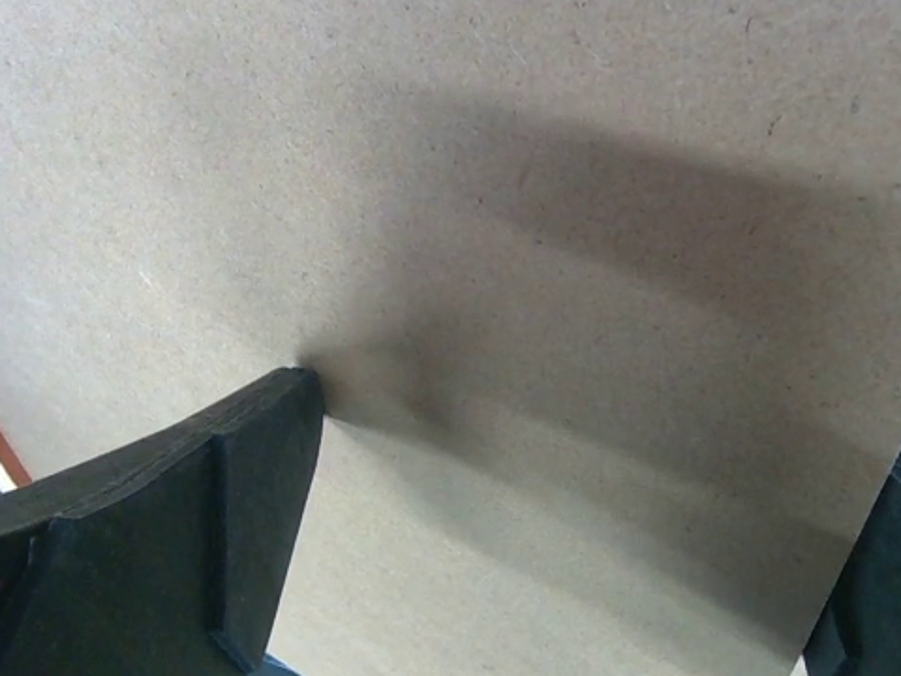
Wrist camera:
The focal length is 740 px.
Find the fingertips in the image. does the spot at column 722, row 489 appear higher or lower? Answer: Lower.
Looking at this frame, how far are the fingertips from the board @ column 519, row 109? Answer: Approximately 0.072 m.
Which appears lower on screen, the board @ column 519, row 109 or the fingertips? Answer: The fingertips.
